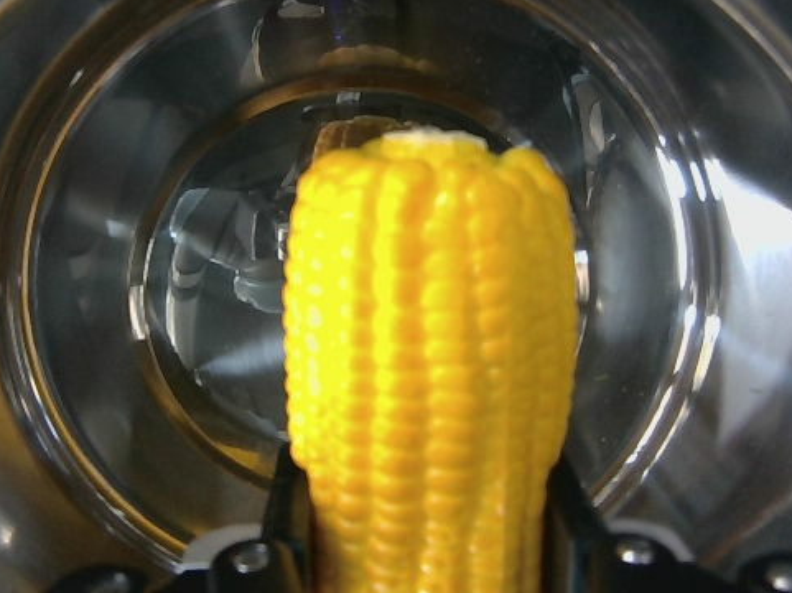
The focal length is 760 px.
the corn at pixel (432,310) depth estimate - 13 cm
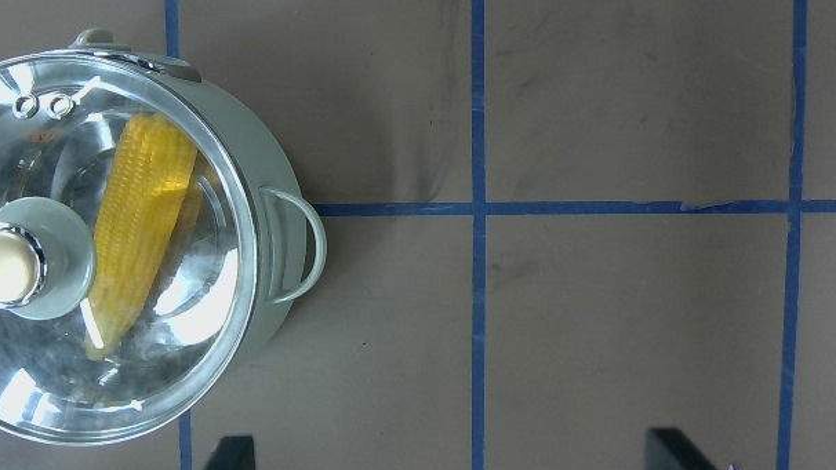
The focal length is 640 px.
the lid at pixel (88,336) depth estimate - 43 cm
